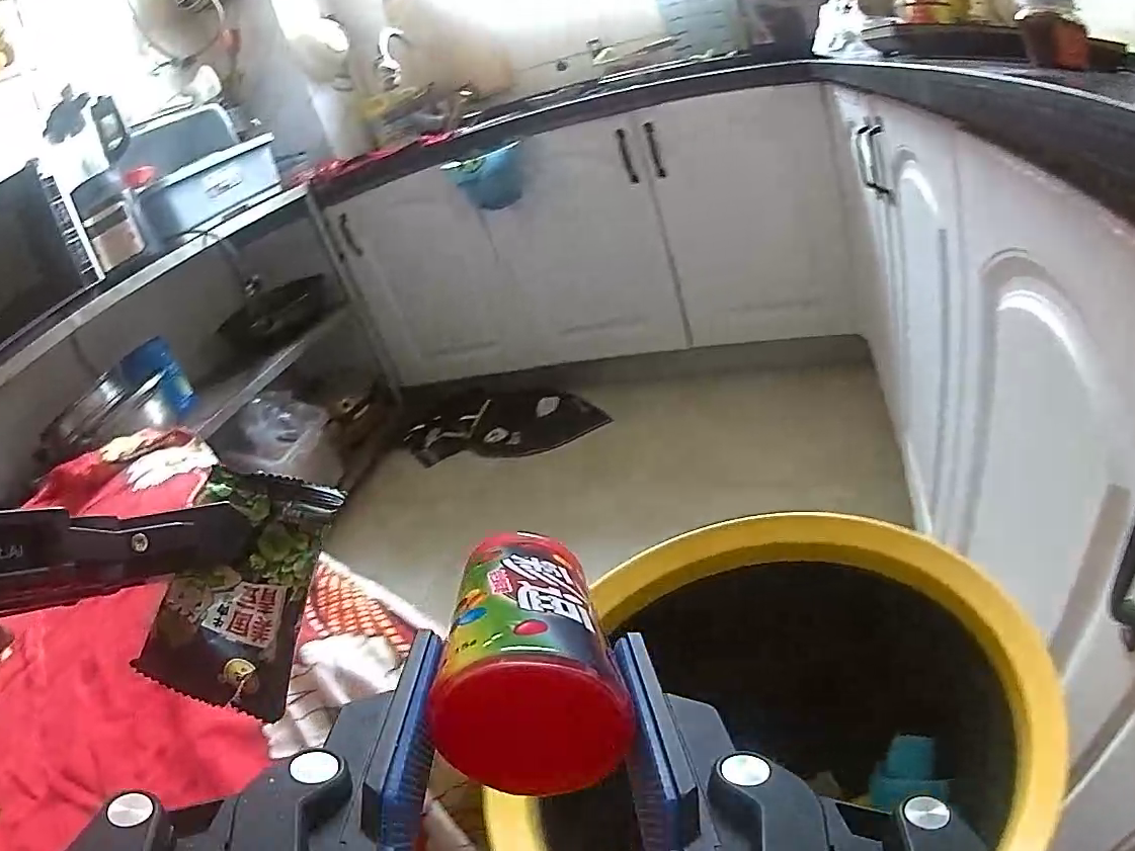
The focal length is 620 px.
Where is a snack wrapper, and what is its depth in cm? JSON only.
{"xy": [221, 639], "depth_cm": 16.7}
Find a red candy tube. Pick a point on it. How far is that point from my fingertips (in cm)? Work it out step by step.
Where the fingertips would meet: pixel (534, 669), depth ≈ 12.9 cm
Red candy tube: pixel (531, 711), depth ≈ 9.4 cm
Ahead = object depth - fingertip depth = 9.4 - 12.9 = -3.5 cm
Right of the fingertips ≈ -0.1 cm
Down from the fingertips ≈ -0.3 cm
Distance = sqrt(ahead^2 + right^2 + down^2) = sqrt((-3.5)^2 + (-0.1)^2 + (-0.3)^2) = 3.5 cm
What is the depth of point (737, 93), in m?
1.011
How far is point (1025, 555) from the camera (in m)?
0.333
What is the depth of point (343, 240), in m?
1.516
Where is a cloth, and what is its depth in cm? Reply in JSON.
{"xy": [58, 726], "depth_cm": 29.5}
